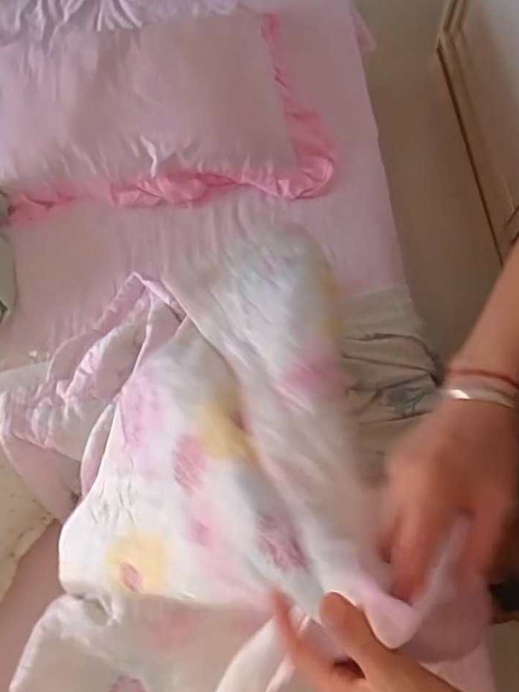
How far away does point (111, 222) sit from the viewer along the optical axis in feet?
3.525

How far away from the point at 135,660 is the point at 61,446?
29.7 cm

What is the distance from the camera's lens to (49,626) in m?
0.733

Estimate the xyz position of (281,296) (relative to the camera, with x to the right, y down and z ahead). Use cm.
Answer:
(2.5, -5.8, 63.1)

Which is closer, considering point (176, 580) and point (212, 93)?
point (176, 580)

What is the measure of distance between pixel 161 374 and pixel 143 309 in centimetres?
39.8

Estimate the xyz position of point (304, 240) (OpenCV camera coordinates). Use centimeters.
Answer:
(6.1, -14.3, 73.4)

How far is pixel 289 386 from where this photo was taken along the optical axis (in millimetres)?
502

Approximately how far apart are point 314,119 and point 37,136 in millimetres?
538

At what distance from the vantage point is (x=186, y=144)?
1018mm

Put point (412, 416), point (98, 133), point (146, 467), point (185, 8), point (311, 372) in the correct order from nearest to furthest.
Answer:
point (311, 372), point (146, 467), point (412, 416), point (98, 133), point (185, 8)

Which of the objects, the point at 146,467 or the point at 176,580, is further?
the point at 146,467

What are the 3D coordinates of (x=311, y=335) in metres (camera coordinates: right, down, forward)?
(0.054, -0.012, 0.562)

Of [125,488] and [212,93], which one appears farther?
[212,93]

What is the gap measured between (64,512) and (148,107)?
2.357ft

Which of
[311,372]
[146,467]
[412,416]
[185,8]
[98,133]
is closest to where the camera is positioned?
[311,372]

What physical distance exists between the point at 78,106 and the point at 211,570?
0.843 metres

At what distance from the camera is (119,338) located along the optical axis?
82.5 cm

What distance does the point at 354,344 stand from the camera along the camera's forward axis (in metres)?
0.934

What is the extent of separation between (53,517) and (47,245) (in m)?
0.515

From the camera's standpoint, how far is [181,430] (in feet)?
1.773

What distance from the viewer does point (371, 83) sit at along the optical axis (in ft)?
5.023

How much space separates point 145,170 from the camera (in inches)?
40.49
